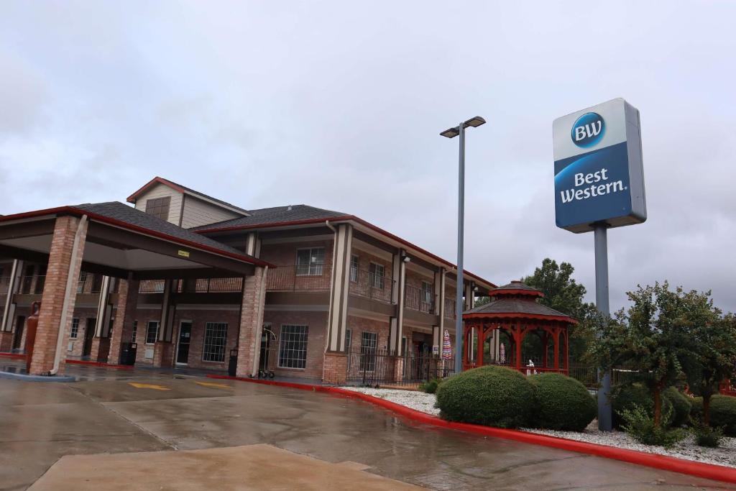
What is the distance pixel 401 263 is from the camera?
1022 inches

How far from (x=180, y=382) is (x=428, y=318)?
15.5 metres

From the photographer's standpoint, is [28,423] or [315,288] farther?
[315,288]

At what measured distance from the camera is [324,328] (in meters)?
22.9

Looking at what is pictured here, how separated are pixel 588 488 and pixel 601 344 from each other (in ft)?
13.2

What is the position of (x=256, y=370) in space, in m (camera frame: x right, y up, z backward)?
(-4.45, -5.01, -21.52)

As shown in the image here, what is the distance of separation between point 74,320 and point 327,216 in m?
19.6

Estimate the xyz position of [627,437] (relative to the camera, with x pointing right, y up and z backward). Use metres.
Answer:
(4.82, -3.57, -9.99)

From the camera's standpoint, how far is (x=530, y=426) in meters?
10.6

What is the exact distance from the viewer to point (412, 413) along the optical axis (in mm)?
12414

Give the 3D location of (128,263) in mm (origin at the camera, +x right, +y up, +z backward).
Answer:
(-10648, -798, -23875)

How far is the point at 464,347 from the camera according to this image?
2161 centimetres

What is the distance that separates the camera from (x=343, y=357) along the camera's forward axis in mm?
20797

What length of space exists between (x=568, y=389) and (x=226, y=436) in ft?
21.3

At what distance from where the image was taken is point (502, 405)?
33.6 ft

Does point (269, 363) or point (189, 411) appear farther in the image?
point (269, 363)

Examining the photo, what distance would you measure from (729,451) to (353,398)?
9852 millimetres

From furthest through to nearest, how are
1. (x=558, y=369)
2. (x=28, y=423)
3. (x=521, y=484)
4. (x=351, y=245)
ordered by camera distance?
(x=351, y=245), (x=558, y=369), (x=28, y=423), (x=521, y=484)

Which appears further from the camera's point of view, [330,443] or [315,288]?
[315,288]

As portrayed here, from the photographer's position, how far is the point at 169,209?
26.8 m

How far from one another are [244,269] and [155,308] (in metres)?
8.96

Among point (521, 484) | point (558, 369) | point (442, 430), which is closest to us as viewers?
point (521, 484)

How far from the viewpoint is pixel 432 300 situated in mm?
30203
